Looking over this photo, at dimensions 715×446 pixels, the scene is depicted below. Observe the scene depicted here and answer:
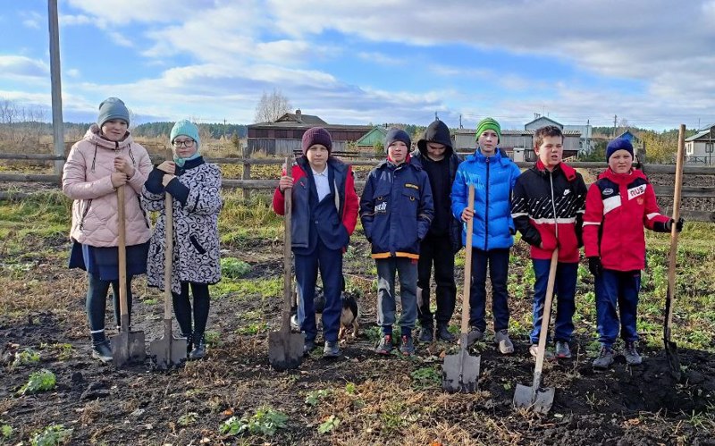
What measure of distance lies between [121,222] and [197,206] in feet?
1.87

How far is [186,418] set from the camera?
3.51 m

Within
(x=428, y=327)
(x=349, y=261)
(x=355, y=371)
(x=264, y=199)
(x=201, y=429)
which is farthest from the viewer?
(x=264, y=199)

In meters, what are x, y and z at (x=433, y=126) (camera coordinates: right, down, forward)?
(0.62, -0.80, 4.71)

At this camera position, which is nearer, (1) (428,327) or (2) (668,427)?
(2) (668,427)

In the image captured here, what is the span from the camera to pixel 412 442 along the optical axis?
3213 millimetres

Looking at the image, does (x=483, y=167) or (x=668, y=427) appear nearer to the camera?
(x=668, y=427)

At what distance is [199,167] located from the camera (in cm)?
443

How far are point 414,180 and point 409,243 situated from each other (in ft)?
1.67

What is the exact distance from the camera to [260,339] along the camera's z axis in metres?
5.02

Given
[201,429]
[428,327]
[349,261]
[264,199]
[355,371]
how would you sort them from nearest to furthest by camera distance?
[201,429]
[355,371]
[428,327]
[349,261]
[264,199]

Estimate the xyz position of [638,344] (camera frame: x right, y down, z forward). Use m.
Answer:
(2.42, 1.05, 4.91)

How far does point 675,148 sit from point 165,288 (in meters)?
46.5

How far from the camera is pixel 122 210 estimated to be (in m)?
4.25

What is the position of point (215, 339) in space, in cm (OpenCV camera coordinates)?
(-122, 100, 491)

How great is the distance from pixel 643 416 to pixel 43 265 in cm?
756

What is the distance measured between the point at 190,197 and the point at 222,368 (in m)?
1.30

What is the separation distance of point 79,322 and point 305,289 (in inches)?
97.4

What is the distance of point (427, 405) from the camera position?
369 centimetres

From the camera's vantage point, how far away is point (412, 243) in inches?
176

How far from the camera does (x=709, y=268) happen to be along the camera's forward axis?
762cm

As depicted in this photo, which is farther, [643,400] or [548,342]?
[548,342]

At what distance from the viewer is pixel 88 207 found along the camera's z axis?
14.1 feet
